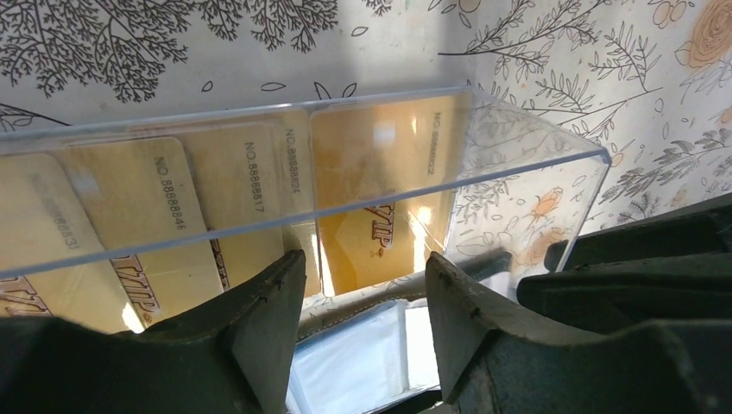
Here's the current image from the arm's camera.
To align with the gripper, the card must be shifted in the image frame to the right.
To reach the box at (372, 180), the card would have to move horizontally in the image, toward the right.
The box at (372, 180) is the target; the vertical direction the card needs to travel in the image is up.
